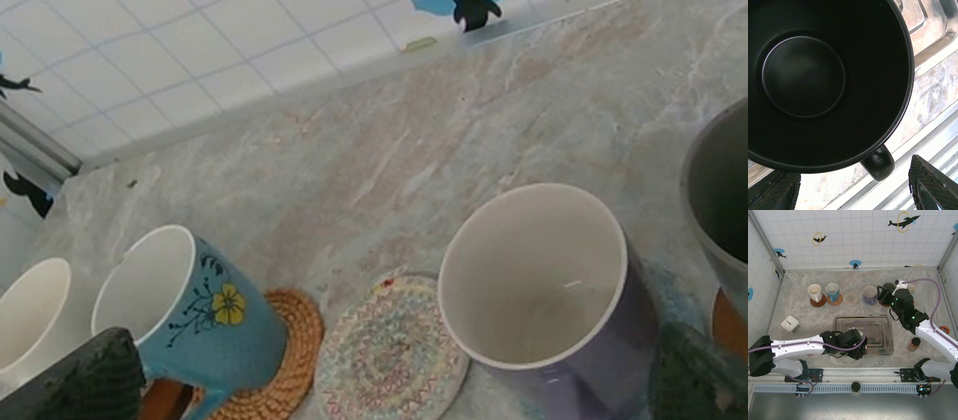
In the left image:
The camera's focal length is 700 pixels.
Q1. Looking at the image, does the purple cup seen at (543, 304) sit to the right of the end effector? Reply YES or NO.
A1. YES

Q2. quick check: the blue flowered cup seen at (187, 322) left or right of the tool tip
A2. Left for the blue flowered cup seen at (187, 322).

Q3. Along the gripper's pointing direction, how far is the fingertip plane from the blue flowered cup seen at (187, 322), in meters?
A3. About 0.224 m.

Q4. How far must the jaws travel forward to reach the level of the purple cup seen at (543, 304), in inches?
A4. 8.6 in more.

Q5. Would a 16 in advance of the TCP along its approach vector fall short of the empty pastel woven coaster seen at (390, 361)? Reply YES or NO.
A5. NO

